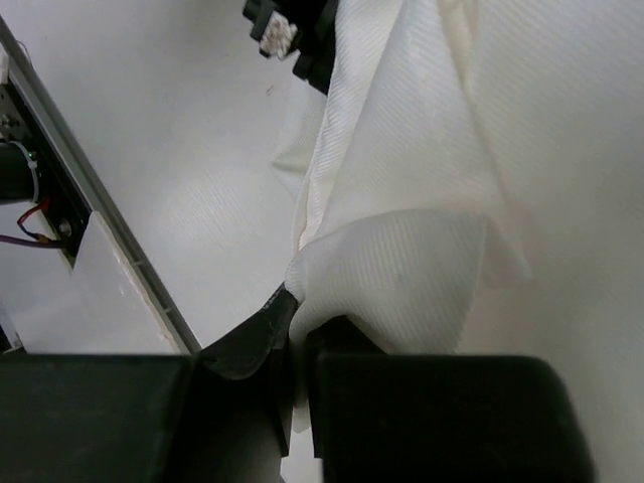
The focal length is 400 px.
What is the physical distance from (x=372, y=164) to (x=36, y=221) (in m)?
0.480

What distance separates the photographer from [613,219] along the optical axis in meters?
0.134

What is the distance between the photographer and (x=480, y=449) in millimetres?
31

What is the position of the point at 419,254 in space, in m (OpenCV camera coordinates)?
(0.027, 0.002, 0.108)

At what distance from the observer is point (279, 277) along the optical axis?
0.246 meters

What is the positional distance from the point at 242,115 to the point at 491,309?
6.71 inches

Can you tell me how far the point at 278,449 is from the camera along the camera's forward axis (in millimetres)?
74

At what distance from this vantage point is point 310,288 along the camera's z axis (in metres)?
0.110

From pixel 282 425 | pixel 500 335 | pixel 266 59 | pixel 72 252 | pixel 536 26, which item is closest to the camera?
pixel 282 425

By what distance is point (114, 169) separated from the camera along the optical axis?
1.125 ft

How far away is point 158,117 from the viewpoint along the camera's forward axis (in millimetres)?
282

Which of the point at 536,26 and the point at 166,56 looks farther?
the point at 166,56

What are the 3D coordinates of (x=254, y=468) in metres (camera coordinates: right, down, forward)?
(-0.011, 0.035, 0.062)

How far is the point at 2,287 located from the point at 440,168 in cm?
85.5

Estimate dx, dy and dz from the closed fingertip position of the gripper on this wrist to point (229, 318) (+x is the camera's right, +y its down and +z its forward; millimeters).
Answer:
(-62, 36, 142)

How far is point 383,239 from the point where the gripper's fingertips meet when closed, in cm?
5.1

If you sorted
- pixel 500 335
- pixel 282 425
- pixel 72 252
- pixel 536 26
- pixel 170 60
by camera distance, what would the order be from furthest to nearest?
pixel 72 252
pixel 170 60
pixel 500 335
pixel 536 26
pixel 282 425

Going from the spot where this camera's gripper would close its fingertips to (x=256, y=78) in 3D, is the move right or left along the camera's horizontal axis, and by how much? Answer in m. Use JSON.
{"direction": "left", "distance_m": 0.030}

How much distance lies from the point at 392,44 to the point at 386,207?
0.185 feet

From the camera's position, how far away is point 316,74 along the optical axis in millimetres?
150

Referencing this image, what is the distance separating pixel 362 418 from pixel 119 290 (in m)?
0.417

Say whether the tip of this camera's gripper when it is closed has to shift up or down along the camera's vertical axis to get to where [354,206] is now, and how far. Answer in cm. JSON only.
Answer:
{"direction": "up", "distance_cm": 3.1}

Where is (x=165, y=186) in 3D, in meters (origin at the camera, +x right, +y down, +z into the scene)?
(-0.120, -0.046, 0.300)

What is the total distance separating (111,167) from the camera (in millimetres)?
344

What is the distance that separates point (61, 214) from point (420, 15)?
42.7 cm

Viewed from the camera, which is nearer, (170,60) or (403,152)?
(403,152)

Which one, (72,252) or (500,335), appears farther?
(72,252)
